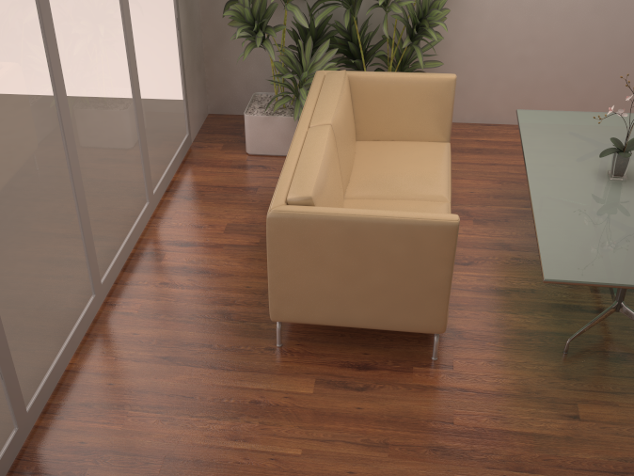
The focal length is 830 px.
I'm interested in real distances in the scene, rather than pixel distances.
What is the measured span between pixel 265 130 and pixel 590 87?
7.78 ft

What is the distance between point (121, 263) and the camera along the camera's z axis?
479 cm

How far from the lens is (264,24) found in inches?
223

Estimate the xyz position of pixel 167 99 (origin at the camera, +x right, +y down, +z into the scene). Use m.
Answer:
(-1.00, -0.92, 5.57)

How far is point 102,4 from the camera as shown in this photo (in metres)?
4.32

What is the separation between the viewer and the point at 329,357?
13.6 ft

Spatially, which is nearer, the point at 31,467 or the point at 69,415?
the point at 31,467

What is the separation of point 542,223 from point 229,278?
1721mm

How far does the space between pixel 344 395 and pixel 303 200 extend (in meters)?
0.94

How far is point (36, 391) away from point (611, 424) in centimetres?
261

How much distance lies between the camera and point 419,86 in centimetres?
519

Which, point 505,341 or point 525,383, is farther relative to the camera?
point 505,341

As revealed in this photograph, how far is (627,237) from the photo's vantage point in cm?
405

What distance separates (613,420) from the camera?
3.80 metres

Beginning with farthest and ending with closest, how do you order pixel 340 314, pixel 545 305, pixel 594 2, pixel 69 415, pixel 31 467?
pixel 594 2, pixel 545 305, pixel 340 314, pixel 69 415, pixel 31 467

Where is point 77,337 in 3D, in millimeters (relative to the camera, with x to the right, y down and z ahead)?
(-1230, 508, 4168)

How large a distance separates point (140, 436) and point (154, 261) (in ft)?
4.80

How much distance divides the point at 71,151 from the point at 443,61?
128 inches

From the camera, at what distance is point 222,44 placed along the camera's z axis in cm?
642

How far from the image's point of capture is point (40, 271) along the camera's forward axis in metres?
3.72

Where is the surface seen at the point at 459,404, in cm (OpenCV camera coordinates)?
(66, 78, 387)

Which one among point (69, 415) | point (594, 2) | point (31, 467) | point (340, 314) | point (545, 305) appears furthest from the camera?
point (594, 2)

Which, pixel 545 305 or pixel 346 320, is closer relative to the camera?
pixel 346 320
